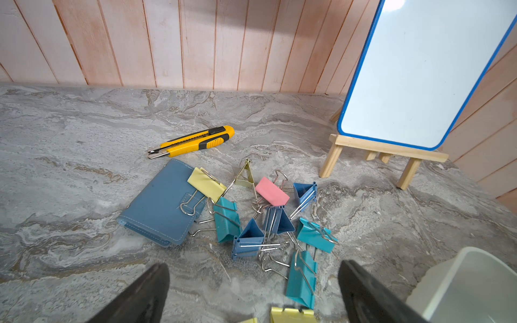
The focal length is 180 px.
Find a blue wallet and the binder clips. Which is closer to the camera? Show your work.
Blue wallet: at (159, 206), depth ≈ 22.4 cm
Binder clips: at (248, 237), depth ≈ 19.7 cm
Depths: 19.7 < 22.4
Closer to the camera: binder clips
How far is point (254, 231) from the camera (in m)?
0.209
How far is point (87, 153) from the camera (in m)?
0.272
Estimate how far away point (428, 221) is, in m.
0.338
